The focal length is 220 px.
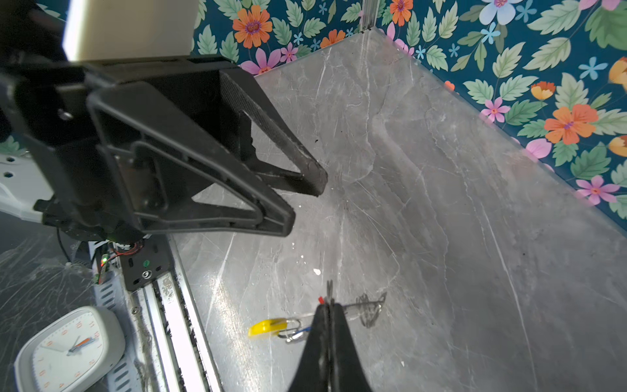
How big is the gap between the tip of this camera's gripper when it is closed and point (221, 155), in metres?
0.076

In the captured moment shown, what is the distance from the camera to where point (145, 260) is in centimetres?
37.1

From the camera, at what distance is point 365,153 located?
0.486 meters

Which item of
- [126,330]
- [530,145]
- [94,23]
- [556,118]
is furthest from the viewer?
[530,145]

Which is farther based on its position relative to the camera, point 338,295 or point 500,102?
point 500,102

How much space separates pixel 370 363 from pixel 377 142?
15.17 inches

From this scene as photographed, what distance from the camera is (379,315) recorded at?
13.76 inches

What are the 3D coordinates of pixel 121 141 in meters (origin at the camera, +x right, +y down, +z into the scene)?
(-0.080, -0.017, 0.085)

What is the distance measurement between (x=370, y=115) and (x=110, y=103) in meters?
0.512

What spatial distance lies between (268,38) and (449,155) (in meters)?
0.556

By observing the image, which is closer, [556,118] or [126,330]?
[126,330]

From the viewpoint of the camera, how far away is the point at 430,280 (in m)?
0.373

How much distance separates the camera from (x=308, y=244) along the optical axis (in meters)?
0.397

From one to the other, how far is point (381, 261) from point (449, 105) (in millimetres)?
414

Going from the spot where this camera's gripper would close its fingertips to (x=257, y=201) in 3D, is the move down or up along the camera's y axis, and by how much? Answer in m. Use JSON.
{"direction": "up", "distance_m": 0.045}

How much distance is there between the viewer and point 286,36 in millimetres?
637

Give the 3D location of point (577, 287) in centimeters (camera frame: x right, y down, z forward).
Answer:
(42.0, 15.7, 37.1)

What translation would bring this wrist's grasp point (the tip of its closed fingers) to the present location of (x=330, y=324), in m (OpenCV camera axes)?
(0.002, -0.005, -0.016)

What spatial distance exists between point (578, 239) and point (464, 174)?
0.725ft

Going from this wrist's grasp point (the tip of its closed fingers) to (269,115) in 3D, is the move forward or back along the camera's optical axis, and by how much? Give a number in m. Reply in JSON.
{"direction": "forward", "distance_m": 0.023}

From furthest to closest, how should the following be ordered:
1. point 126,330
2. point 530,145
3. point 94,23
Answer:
point 530,145 > point 126,330 > point 94,23

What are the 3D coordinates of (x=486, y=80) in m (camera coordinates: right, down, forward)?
(0.376, -0.244, 0.527)

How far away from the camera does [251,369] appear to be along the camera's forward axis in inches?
12.50

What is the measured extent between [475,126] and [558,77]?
0.496ft

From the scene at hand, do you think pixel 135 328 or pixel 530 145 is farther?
pixel 530 145

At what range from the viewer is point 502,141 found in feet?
1.664

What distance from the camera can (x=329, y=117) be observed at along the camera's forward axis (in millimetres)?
530
